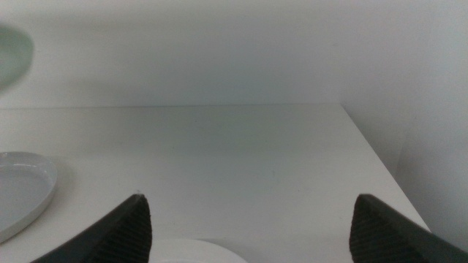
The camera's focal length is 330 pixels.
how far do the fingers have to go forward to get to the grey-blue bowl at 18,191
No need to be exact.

The grey-blue bowl at 18,191 is 10 inches ahead.

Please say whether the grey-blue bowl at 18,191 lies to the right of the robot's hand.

No.

